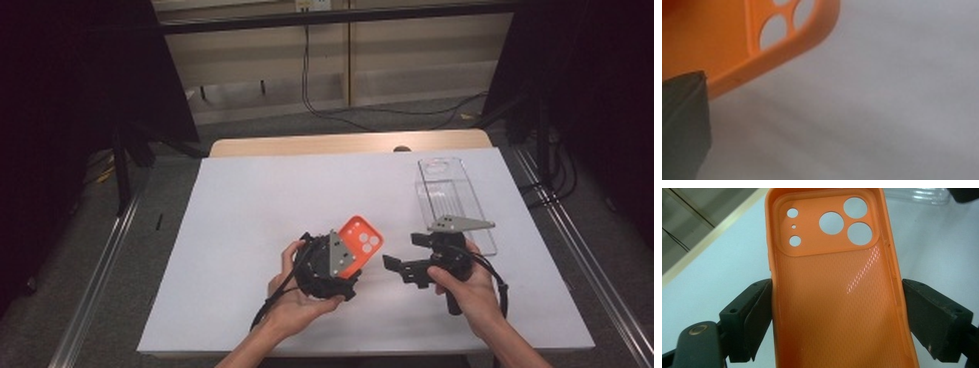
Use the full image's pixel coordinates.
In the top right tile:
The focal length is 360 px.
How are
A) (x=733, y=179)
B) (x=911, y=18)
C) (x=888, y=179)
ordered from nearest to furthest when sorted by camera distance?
(x=888, y=179) → (x=733, y=179) → (x=911, y=18)

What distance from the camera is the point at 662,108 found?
0.244ft

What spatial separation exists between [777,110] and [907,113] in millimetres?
81

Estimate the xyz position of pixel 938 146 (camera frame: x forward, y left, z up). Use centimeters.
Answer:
(18.4, -6.1, -2.9)

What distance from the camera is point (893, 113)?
202 mm

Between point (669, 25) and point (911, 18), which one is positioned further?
point (911, 18)

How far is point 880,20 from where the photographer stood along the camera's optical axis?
0.245 metres

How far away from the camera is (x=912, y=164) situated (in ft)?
0.600

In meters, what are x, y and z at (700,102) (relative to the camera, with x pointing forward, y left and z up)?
(0.088, 0.029, -0.003)

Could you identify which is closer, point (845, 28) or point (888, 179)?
point (888, 179)

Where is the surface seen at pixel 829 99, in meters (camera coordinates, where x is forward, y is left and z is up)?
(0.221, -0.006, -0.005)

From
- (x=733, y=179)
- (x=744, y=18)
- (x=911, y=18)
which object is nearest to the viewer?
(x=744, y=18)

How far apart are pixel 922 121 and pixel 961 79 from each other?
3.5 centimetres

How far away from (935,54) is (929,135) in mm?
54

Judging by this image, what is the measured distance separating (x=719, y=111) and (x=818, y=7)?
15.1 cm

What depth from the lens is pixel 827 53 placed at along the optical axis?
241mm

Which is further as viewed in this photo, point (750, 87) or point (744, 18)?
point (750, 87)

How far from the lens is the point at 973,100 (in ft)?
0.629

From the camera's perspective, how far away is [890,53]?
0.742ft

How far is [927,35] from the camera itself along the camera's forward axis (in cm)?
22.5

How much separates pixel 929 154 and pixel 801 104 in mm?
83

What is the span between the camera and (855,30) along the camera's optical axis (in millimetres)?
246
